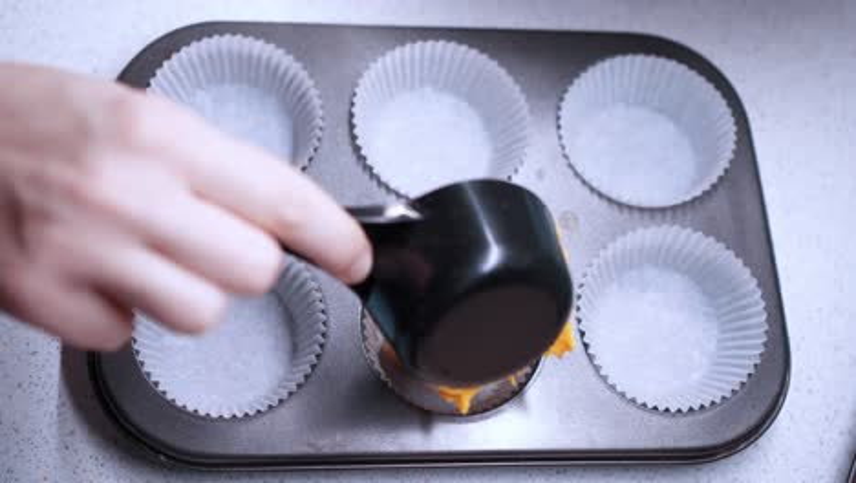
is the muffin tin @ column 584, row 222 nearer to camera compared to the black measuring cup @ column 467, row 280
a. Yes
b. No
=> b.
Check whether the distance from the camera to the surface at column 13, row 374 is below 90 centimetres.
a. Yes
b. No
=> a.
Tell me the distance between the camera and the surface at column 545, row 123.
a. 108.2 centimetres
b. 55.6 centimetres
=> b.
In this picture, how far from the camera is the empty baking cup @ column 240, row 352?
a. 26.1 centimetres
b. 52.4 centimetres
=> b.
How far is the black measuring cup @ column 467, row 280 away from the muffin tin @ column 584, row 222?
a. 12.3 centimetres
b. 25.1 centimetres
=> a.
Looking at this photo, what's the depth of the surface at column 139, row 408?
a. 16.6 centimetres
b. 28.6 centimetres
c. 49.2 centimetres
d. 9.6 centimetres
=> c.
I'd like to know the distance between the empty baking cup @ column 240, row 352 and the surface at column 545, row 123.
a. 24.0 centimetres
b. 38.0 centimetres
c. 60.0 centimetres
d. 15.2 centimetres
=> d.
